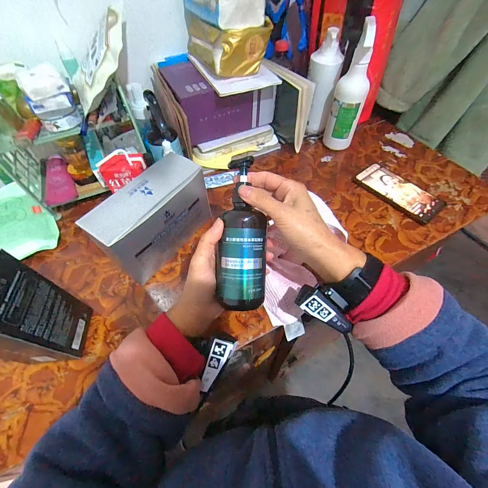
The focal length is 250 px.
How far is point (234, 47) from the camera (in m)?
0.45
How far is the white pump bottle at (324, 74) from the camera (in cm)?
54.2
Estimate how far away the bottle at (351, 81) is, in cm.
50.8
